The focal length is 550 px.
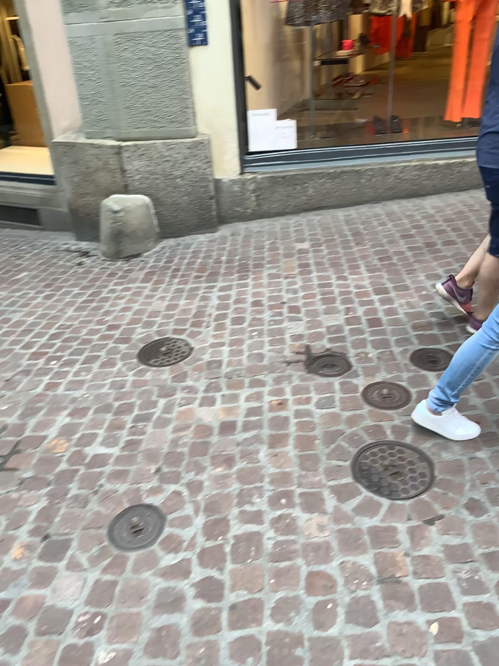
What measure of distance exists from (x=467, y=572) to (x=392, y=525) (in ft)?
0.85

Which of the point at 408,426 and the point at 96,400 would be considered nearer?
the point at 408,426

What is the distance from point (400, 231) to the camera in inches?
156

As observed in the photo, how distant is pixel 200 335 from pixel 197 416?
0.70 meters

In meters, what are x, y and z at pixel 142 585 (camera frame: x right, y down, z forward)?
(-0.33, 0.81, 1.73)

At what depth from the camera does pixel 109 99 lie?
4.00 m

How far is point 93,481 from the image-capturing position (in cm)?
218

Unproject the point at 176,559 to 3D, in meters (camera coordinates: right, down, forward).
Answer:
(-0.23, 0.76, 1.81)

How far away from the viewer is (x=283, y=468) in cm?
211

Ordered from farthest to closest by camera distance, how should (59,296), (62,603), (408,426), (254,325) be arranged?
(59,296) → (254,325) → (408,426) → (62,603)

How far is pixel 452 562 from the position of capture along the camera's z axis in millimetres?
1677

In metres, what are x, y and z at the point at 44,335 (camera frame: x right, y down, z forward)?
(-1.22, 0.06, 3.30)

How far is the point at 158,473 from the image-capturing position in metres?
2.18

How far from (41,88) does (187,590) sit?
4.08 meters

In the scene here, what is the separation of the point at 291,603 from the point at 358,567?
24cm

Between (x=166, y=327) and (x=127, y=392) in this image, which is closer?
(x=127, y=392)

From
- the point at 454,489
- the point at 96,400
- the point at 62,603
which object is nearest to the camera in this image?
the point at 62,603

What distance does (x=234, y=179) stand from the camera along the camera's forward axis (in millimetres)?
4352

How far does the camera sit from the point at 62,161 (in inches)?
173

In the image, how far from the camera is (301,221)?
4.36 meters

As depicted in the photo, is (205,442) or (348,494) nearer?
(348,494)

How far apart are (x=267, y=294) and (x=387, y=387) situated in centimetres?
113

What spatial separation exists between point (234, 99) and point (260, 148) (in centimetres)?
43
